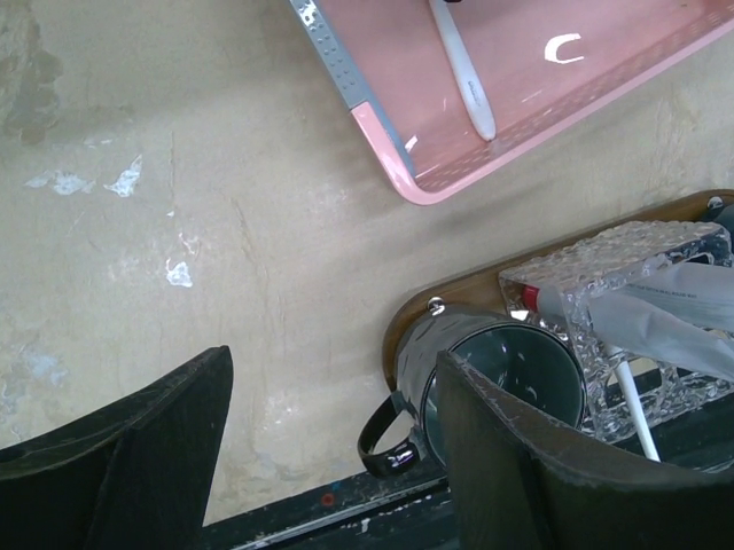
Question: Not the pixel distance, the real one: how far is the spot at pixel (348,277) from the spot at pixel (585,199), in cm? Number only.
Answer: 18.7

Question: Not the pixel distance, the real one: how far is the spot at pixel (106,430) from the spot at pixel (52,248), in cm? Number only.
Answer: 28.8

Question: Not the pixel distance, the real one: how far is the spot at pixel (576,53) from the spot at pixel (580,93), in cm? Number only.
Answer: 3.0

